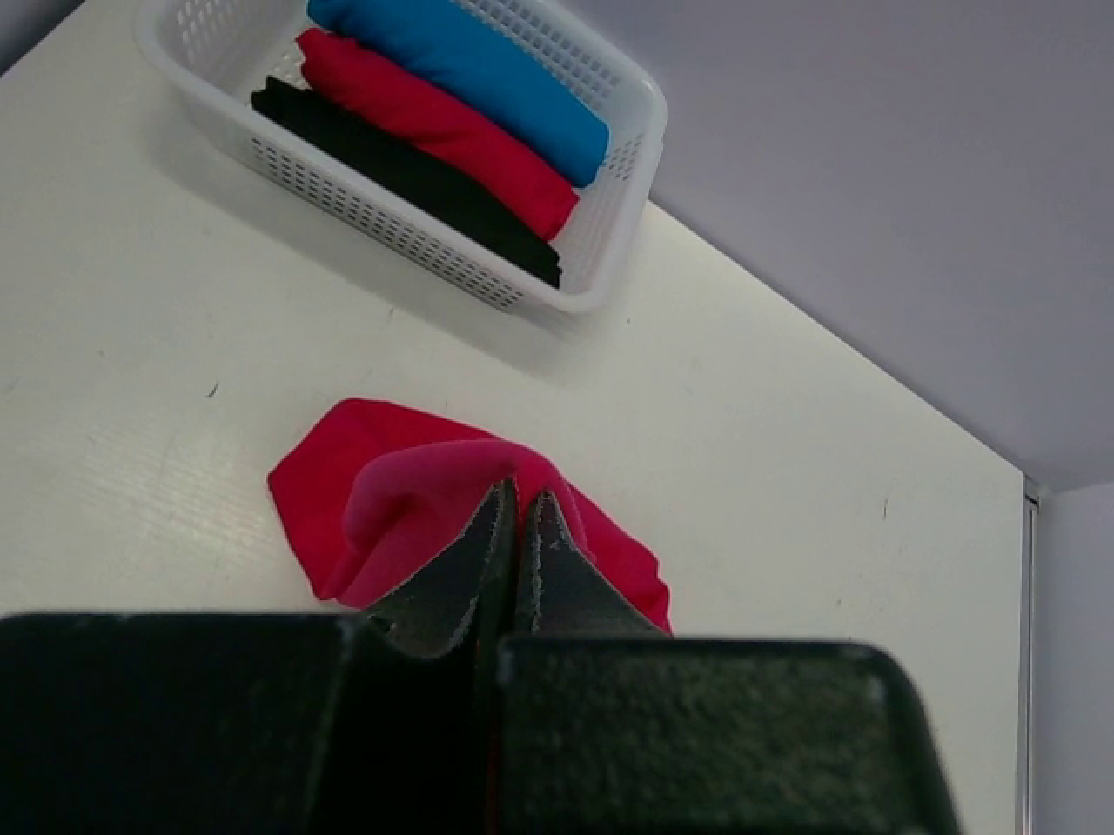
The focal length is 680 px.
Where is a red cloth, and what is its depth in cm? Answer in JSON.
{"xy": [354, 77], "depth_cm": 51.3}
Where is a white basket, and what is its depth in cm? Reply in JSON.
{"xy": [214, 47], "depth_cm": 47.9}
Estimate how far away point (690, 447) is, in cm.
64.5
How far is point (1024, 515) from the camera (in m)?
0.875
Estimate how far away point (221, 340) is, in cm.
47.9
